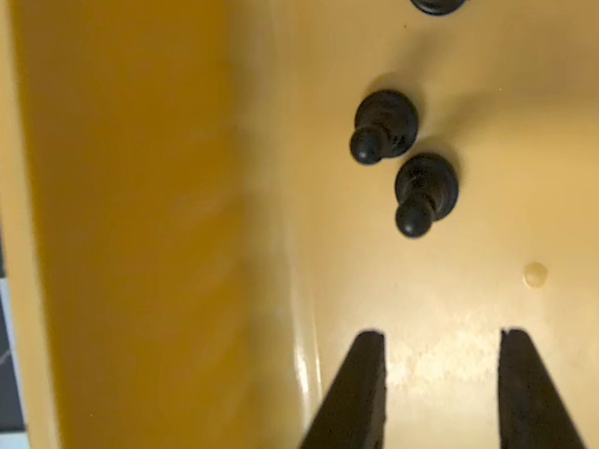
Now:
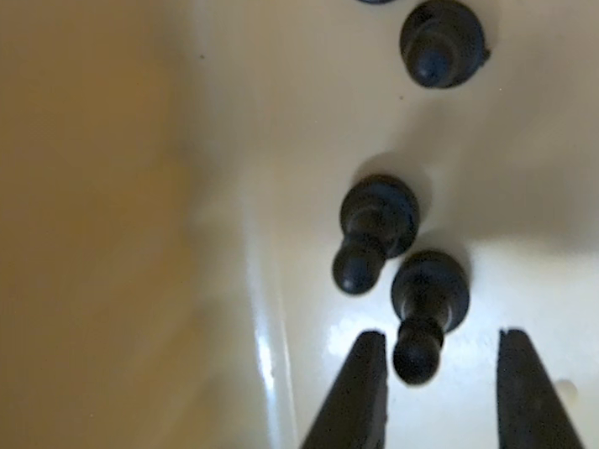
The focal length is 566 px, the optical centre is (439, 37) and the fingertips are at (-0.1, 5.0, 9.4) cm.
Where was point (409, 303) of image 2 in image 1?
[409, 186]
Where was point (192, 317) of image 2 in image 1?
[234, 202]
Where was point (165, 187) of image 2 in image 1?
[218, 89]
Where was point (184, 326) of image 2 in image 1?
[227, 208]
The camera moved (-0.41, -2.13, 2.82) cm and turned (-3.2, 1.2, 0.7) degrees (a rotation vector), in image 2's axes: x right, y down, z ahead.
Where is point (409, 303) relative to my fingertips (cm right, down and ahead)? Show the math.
Same point in image 1: (409, 186)
Lens distortion: small
With the camera's turn undone = (409, 186) rotated by (3.2, -1.2, -0.7) degrees = (399, 153)
Shift in y = 153 − 303 = -150 px
Pixels from centre = 153 − 37 = 116 px
Depth = (focal length × move down − pixels from centre × move ahead) / shift = (566 × (-2.13) − 116 × 2.82) / (-150) = (-1205.58 − 327.12) / (-150) = -1532.7 / (-150) = 10.2 cm
Right of the camera ≈ -0.5 cm
Down from the camera ≈ 4.5 cm
Offset = (right, down, depth) − fingertips = (-0.5, 4.5, 10.2) − (-0.1, 5.0, 9.4) = (-0.4, -0.5, 0.8) cm
Would the fingertips close on that exact spot? maybe
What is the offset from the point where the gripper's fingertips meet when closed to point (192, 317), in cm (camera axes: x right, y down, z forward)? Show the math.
Same point in image 1: (234, 202)
Lens distortion: small
With the camera's turn undone = (234, 202) rotated by (3.2, -1.2, -0.7) degrees = (225, 172)
Shift in y = 172 − 317 = -145 px
Pixels from centre = 172 − 37 = 135 px
Depth = (focal length × move down − pixels from centre × move ahead) / shift = (566 × (-2.13) − 135 × 2.82) / (-145) = (-1205.58 − 380.7) / (-145) = -1586.28 / (-145) = 10.9 cm
Right of the camera ≈ -4.8 cm
Down from the camera ≈ 5.1 cm
Offset = (right, down, depth) − fingertips = (-4.8, 5.1, 10.9) − (-0.1, 5.0, 9.4) = (-4.7, 0.1, 1.5) cm
Would the fingertips close on that exact spot? maybe
